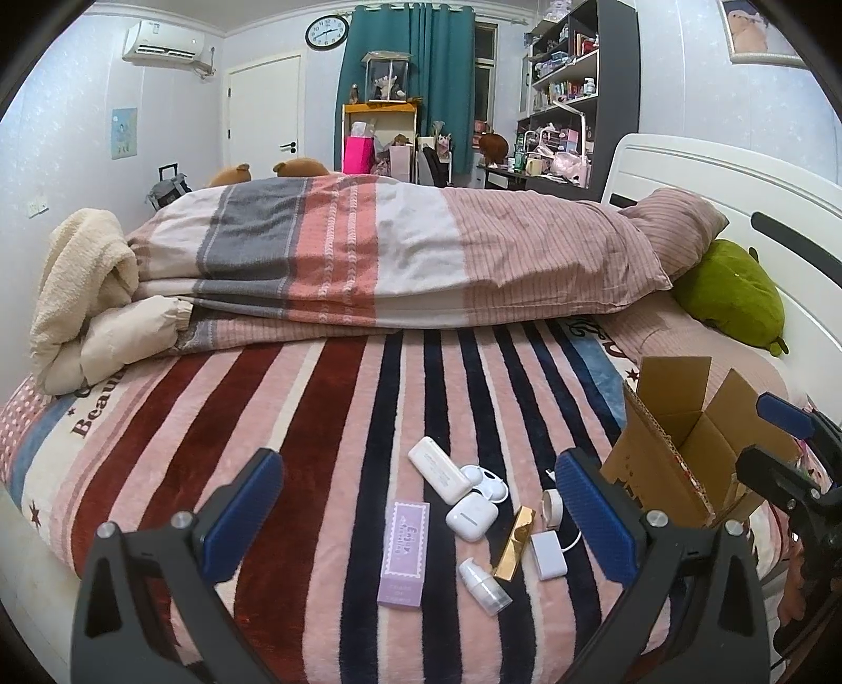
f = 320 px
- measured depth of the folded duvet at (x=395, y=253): 564 mm.
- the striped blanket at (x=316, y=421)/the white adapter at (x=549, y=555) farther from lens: The striped blanket.
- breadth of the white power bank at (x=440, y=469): 35 mm.
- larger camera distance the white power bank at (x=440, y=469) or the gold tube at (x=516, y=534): The white power bank.
